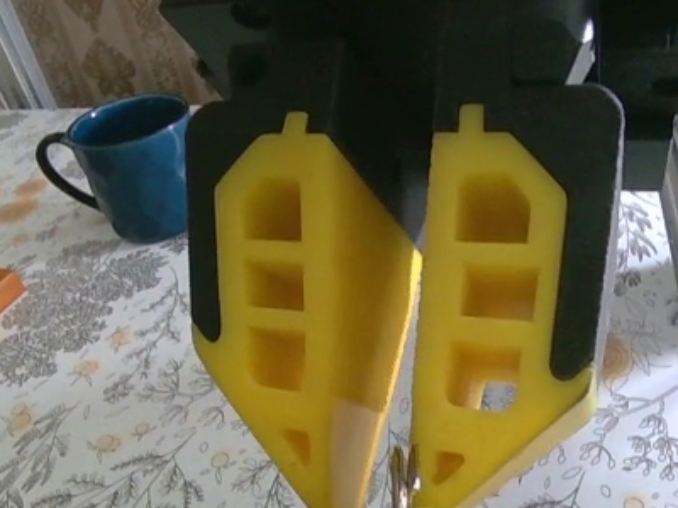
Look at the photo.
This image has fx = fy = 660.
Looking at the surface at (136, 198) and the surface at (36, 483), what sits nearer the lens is the surface at (36, 483).
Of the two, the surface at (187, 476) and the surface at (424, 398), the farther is the surface at (187, 476).
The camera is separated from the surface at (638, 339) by 359 millimetres.
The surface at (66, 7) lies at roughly 780 millimetres from the camera.
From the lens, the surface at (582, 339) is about 88 millimetres away.
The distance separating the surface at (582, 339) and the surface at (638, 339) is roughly 306 millimetres.
